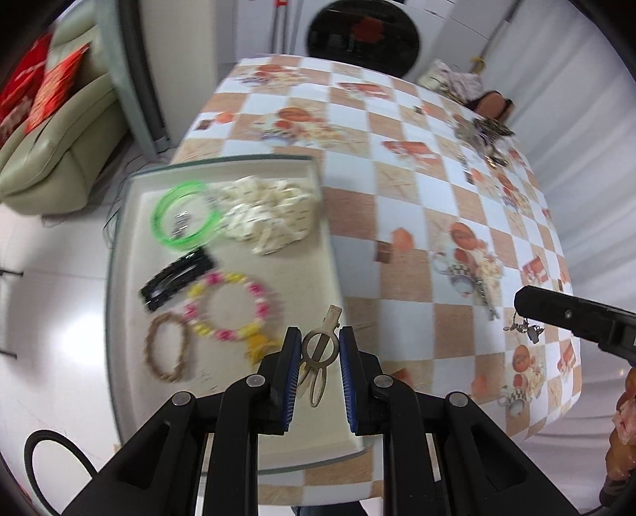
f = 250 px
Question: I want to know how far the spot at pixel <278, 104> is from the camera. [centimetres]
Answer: 31.5 cm

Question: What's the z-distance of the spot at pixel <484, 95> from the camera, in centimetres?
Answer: 57.1 cm

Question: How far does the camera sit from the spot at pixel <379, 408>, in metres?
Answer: 0.071 m

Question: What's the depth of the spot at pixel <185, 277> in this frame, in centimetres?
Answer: 19.9 cm

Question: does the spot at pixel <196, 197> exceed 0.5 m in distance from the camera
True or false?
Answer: False

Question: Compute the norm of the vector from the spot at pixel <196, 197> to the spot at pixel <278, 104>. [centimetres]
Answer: 20.7 cm

